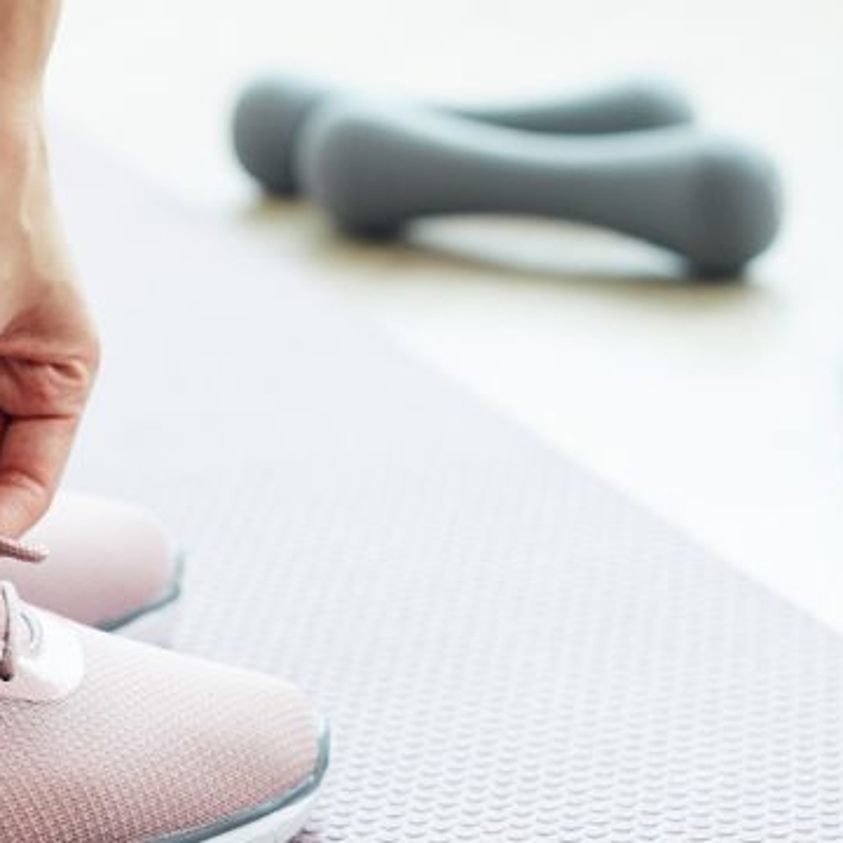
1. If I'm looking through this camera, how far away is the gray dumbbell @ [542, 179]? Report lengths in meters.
Approximately 1.61 m.
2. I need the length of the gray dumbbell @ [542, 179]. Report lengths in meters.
0.20 m.
